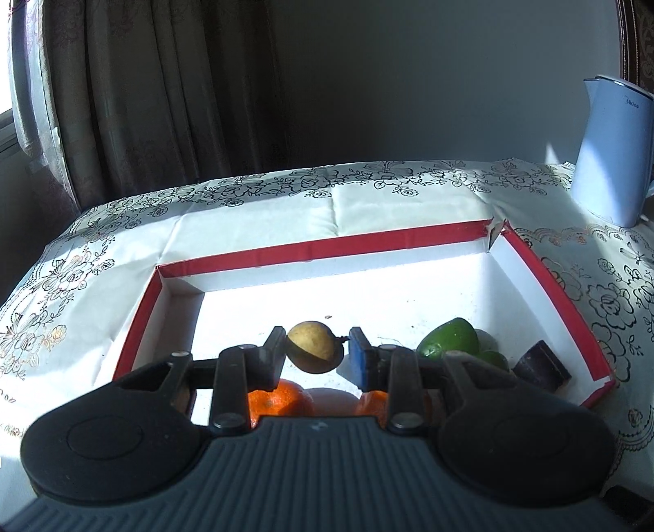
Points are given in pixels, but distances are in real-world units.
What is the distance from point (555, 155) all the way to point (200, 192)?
1234mm

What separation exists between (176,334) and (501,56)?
4.023 feet

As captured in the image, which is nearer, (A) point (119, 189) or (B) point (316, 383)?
(B) point (316, 383)

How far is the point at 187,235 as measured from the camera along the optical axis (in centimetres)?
34.6

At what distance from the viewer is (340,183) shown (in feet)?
1.392

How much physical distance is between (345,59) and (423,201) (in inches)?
33.67

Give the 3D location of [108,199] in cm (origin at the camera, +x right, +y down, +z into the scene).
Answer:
(-45.9, -13.1, 54.1)

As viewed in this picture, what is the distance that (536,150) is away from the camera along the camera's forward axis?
90.5 cm

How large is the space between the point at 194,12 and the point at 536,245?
3.021 feet

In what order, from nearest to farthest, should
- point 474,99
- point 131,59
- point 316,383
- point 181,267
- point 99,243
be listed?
point 316,383, point 181,267, point 99,243, point 131,59, point 474,99

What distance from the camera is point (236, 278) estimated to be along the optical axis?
25.5cm

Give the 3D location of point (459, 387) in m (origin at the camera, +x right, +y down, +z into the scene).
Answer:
(0.038, 0.034, 0.071)

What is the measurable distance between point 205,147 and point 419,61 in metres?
0.781

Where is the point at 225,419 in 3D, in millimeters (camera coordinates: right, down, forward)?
(-22, 37, 62)

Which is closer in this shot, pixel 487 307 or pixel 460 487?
pixel 460 487

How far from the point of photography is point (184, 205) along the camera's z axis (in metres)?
0.414

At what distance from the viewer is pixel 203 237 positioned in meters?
0.339

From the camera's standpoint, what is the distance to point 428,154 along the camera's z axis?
105.7cm

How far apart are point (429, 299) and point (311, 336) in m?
0.132

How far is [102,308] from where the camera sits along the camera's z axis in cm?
25.2

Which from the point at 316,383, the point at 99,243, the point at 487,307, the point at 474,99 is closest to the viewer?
the point at 316,383

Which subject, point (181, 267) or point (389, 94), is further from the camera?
point (389, 94)

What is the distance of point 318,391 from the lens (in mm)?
180
